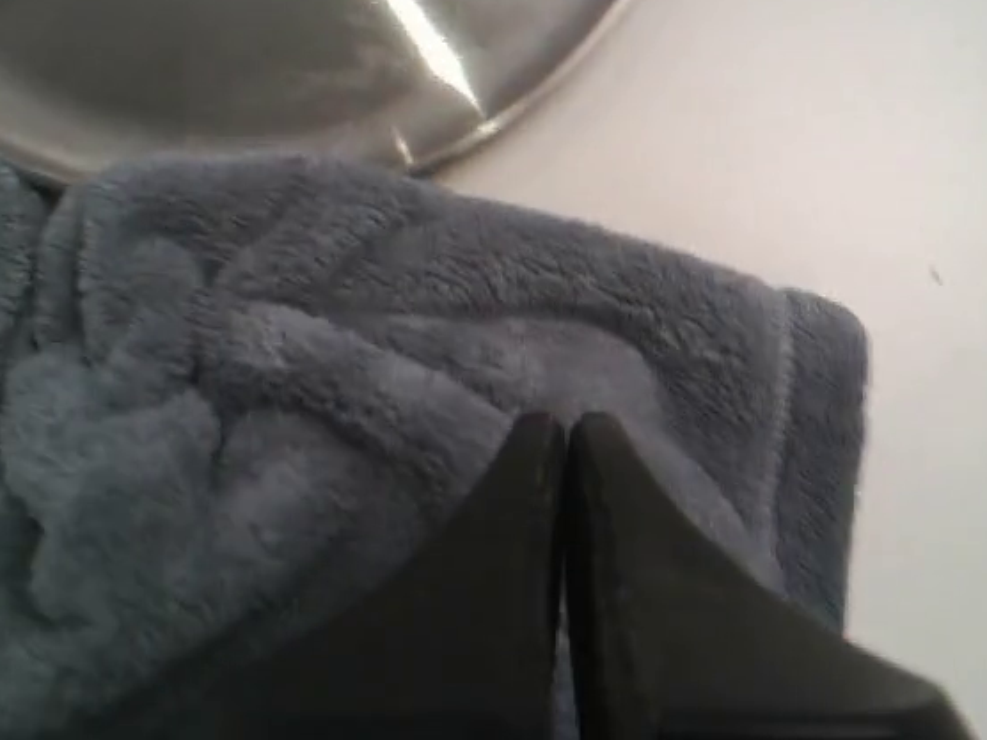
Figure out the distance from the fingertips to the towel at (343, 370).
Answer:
2.9 inches.
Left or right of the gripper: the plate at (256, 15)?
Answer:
Left.
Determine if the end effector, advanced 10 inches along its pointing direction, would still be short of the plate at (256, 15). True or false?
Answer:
False.
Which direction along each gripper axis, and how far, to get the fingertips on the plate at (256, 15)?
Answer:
3.2 inches left, 2.2 inches up, 6.0 inches forward.
